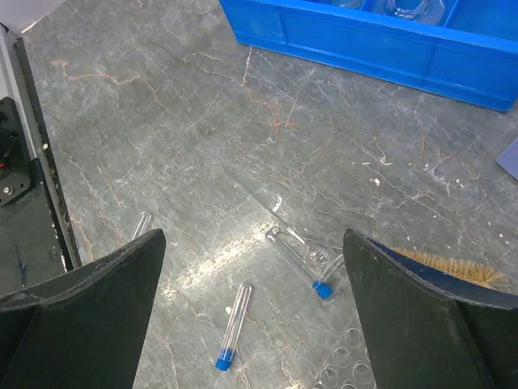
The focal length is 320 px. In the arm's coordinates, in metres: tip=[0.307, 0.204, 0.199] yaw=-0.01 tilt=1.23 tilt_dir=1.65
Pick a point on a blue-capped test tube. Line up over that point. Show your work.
Blue-capped test tube: pixel (223, 362)
Where the gripper would land: (300, 278)
Gap right in the picture ≈ -0.077 m
Gap up in the picture ≈ -0.077 m
Picture right, in the arm's axes = (cos(yaw), sin(yaw)) = (cos(-0.01), sin(-0.01)) = (1.000, -0.010)
Picture up, in the arm's axes = (-sin(yaw), cos(yaw)) = (0.010, 1.000)
Move = gap right * picture right + gap up * picture up = -0.077 * (1.000, -0.010) + (-0.077) * (0.010, 1.000) = (-0.078, -0.076) m
New position = tip + move = (0.307, 0.204) + (-0.078, -0.076) = (0.229, 0.128) m
Length of the move = sqrt((-0.078)^2 + (-0.076)^2) = 0.109 m
Lined up before the move (within 0.02 m)? 0.109 >= 0.02, so no
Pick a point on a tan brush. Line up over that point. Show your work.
Tan brush: pixel (481, 275)
Where the gripper would land: (300, 278)
Gap right in the picture ≈ 0.150 m
Gap up in the picture ≈ -0.005 m
Picture right, in the arm's axes = (cos(yaw), sin(yaw)) = (cos(-0.01), sin(-0.01)) = (1.000, -0.010)
Picture up, in the arm's axes = (-sin(yaw), cos(yaw)) = (0.010, 1.000)
Move = gap right * picture right + gap up * picture up = 0.150 * (1.000, -0.010) + (-0.005) * (0.010, 1.000) = (0.150, -0.007) m
New position = tip + move = (0.307, 0.204) + (0.150, -0.007) = (0.457, 0.197) m
Length of the move = sqrt(0.150^2 + (-0.007)^2) = 0.150 m
Lined up before the move (within 0.02 m)? 0.150 >= 0.02, so no
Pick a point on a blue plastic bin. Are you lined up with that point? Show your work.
Blue plastic bin: pixel (461, 58)
Where the gripper would land: (300, 278)
Gap right in the picture ≈ 0.162 m
Gap up in the picture ≈ 0.179 m
Picture right, in the arm's axes = (cos(yaw), sin(yaw)) = (cos(-0.01), sin(-0.01)) = (1.000, -0.010)
Picture up, in the arm's axes = (-sin(yaw), cos(yaw)) = (0.010, 1.000)
Move = gap right * picture right + gap up * picture up = 0.162 * (1.000, -0.010) + 0.179 * (0.010, 1.000) = (0.164, 0.177) m
New position = tip + move = (0.307, 0.204) + (0.164, 0.177) = (0.471, 0.381) m
Length of the move = sqrt(0.164^2 + 0.177^2) = 0.241 m
Lined up (within 0.02 m)? 0.241 >= 0.02, so no
